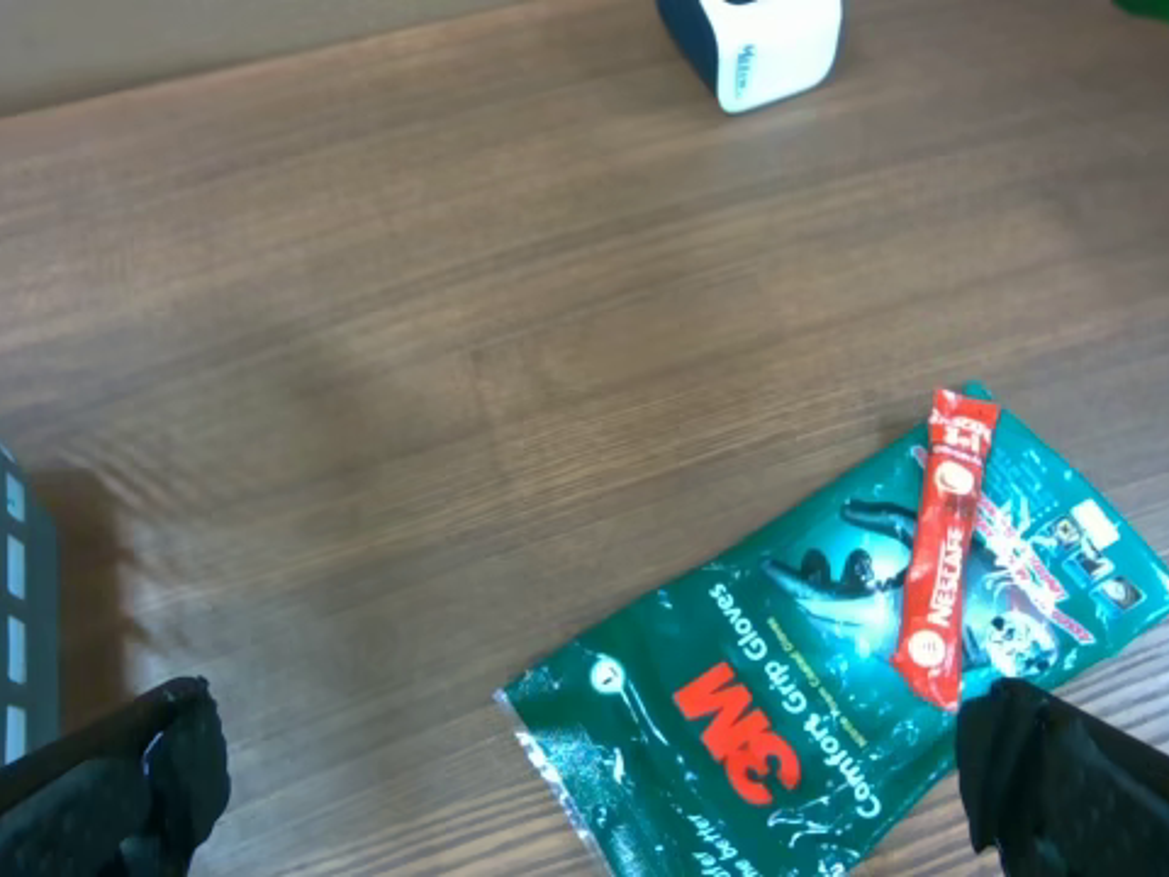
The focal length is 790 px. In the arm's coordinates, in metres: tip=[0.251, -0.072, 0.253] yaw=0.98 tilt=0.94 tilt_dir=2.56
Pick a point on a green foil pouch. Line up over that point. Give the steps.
Green foil pouch: at (734, 741)
Going straight down, the gripper lands at: (604, 811)
Gap right in the image ≈ 0.054 m
Gap up in the image ≈ 0.028 m
Image right, in the arm's axes = (cos(yaw), sin(yaw)) = (cos(0.98), sin(0.98)) = (0.557, 0.830)
Image up, in the arm's axes = (-sin(yaw), cos(yaw)) = (-0.830, 0.557)
Move = gap right * image right + gap up * image up = 0.054 * (0.557, 0.830) + 0.028 * (-0.830, 0.557) = (0.007, 0.060) m
Goal = tip + move = (0.251, -0.072) + (0.007, 0.060) = (0.258, -0.012) m
Length of the move = sqrt(0.007^2 + 0.060^2) = 0.060 m
Lined up before the move (within 0.02 m)? 0.060 >= 0.02, so no
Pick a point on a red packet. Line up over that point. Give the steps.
Red packet: at (929, 656)
Going straight down, the gripper lands at: (604, 811)
Gap right in the image ≈ 0.141 m
Gap up in the image ≈ 0.063 m
Image right, in the arm's axes = (cos(yaw), sin(yaw)) = (cos(0.98), sin(0.98)) = (0.557, 0.830)
Image up, in the arm's axes = (-sin(yaw), cos(yaw)) = (-0.830, 0.557)
Move = gap right * image right + gap up * image up = 0.141 * (0.557, 0.830) + 0.063 * (-0.830, 0.557) = (0.026, 0.152) m
Goal = tip + move = (0.251, -0.072) + (0.026, 0.152) = (0.277, 0.080) m
Length of the move = sqrt(0.026^2 + 0.152^2) = 0.154 m
Lined up before the move (within 0.02 m)? 0.154 >= 0.02, so no
